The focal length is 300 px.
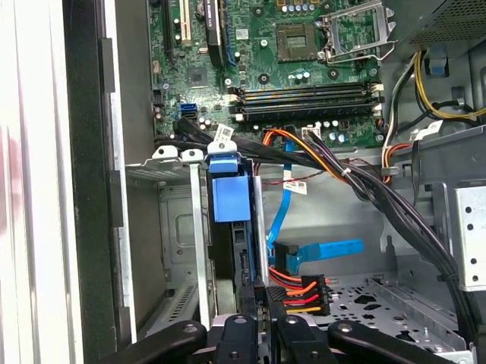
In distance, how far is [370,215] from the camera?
0.33m

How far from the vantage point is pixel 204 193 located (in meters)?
0.18

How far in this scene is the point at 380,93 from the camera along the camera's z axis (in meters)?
0.32

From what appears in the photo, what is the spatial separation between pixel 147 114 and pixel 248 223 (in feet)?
0.56

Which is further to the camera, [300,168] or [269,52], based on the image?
[269,52]

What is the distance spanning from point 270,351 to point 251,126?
0.23 meters

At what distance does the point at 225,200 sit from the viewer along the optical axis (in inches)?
6.98

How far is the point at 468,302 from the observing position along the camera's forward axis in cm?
19.2

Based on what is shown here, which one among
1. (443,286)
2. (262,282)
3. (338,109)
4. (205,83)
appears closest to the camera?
(262,282)

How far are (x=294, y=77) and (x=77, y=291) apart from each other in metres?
0.28

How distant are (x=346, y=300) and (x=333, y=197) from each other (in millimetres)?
109

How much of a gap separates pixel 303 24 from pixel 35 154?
333 mm

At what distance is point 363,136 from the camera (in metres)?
0.32

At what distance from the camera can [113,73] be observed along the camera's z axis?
17.0 centimetres

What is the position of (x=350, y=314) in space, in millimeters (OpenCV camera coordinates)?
(93, 109, 254)

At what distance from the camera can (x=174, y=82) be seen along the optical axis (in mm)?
322

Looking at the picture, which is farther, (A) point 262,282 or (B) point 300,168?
(B) point 300,168

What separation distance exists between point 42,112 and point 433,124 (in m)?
0.40

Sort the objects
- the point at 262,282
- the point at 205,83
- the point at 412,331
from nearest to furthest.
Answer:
the point at 262,282 < the point at 412,331 < the point at 205,83

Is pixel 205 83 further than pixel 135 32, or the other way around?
pixel 205 83

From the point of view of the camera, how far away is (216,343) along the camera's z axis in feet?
0.35

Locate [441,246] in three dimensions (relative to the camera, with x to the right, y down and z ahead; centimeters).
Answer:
(14.0, 4.3, 20.8)

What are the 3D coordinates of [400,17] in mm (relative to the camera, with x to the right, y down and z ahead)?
(154, -162, 288)
